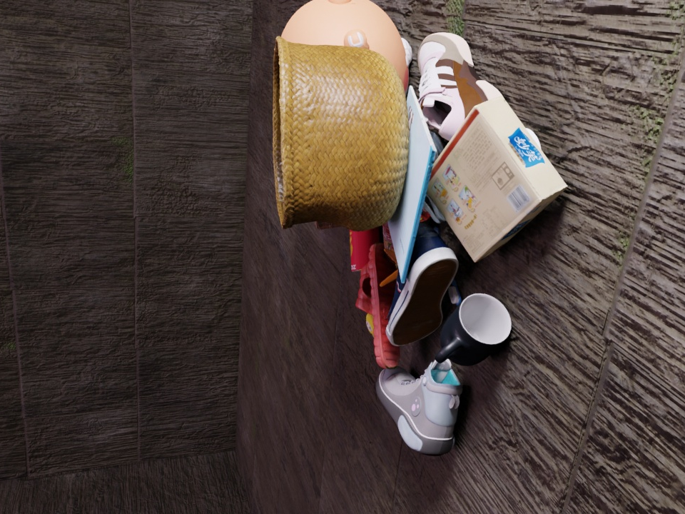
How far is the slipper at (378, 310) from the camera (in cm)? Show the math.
Opposite edges: (373, 245), (383, 368)
Physical size across the view ≈ 23.9 cm
Size in pixels = sqrt((383 - 373)^2 + (368 - 245)^2) = 123 px
Focal length ≈ 650 px
Depth = focal length * physical size / size in pixels = 650 * 23.9 / 123 = 126.3 cm
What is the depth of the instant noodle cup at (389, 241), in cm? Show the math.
Opposite edges: (424, 208), (387, 255)
Physical size across the view ≈ 11.4 cm
Size in pixels = sqrt((424 - 387)^2 + (255 - 208)^2) = 60 px
Depth = focal length * physical size / size in pixels = 650 * 11.4 / 60 = 123.5 cm
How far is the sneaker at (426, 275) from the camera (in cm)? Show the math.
Opposite edges: (434, 225), (393, 345)
Physical size across the view ≈ 22.4 cm
Size in pixels = sqrt((434 - 393)^2 + (345 - 225)^2) = 127 px
Depth = focal length * physical size / size in pixels = 650 * 22.4 / 127 = 114.6 cm
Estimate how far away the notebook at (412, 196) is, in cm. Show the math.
Opposite edges: (423, 116), (398, 282)
Physical size across the view ≈ 26.3 cm
Size in pixels = sqrt((423 - 398)^2 + (282 - 116)^2) = 168 px
Depth = focal length * physical size / size in pixels = 650 * 26.3 / 168 = 101.8 cm
